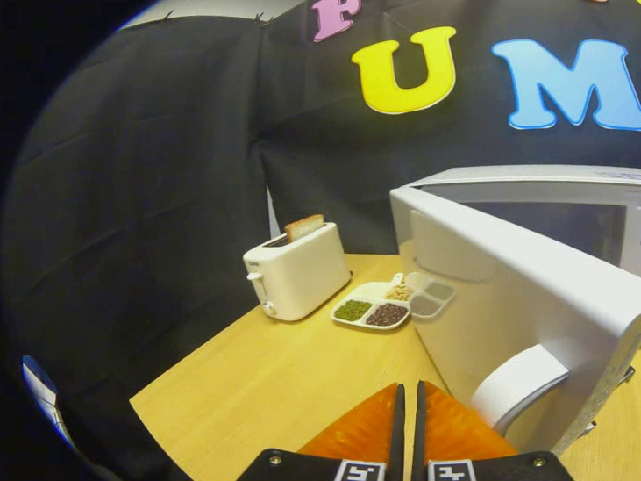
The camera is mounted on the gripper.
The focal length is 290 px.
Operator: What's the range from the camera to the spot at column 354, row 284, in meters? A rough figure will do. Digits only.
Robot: 0.66
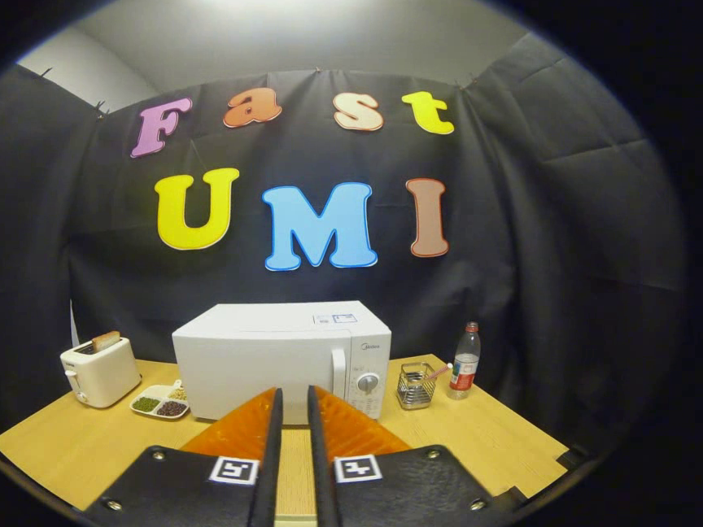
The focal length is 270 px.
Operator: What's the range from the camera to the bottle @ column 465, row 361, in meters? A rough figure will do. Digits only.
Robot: 0.54
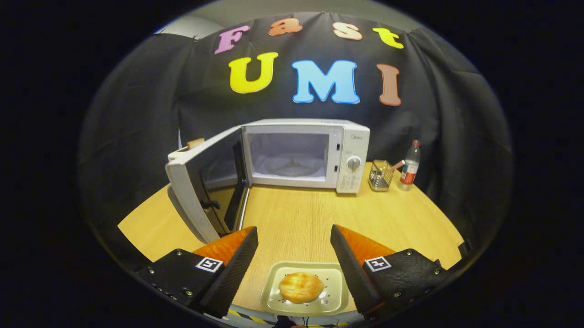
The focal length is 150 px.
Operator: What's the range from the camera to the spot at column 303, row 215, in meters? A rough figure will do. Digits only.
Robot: 0.39
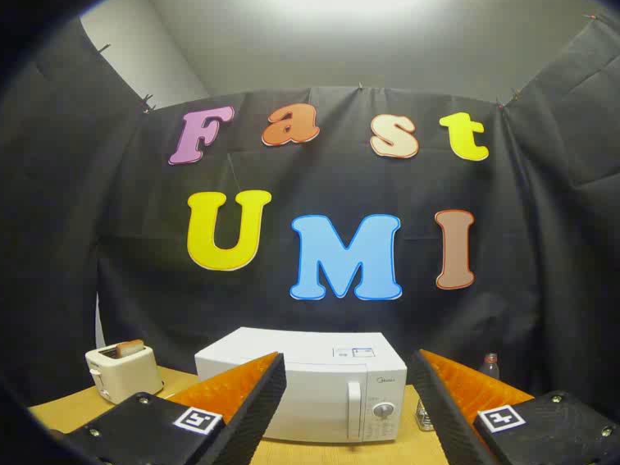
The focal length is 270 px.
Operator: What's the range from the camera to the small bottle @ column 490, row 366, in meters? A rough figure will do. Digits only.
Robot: 0.41
